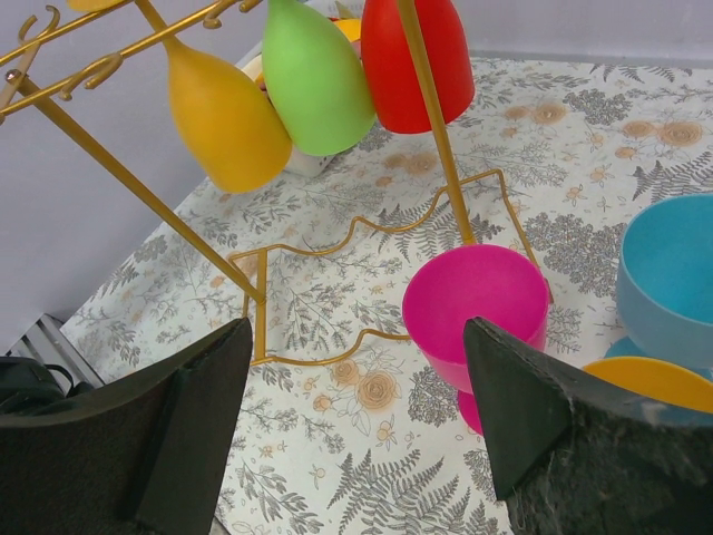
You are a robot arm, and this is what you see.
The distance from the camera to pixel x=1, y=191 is 60.5 cm.
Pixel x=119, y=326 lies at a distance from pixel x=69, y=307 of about 18.4 cm.
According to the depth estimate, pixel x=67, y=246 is 69.2 cm from the camera.
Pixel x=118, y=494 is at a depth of 6.9 cm.
